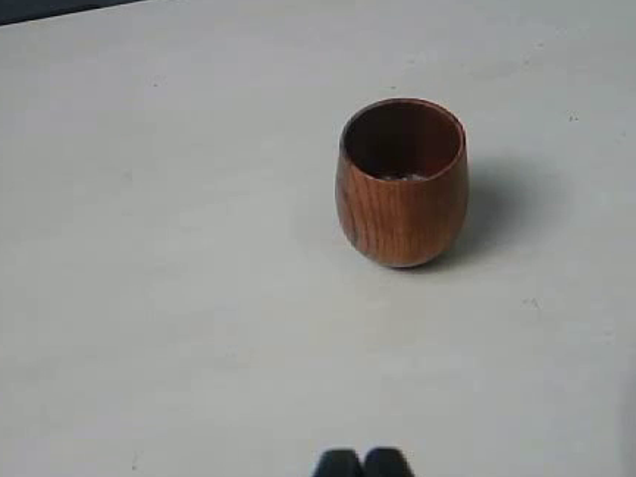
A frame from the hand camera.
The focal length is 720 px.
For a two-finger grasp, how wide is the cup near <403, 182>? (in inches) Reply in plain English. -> It measures about 2.7 inches.
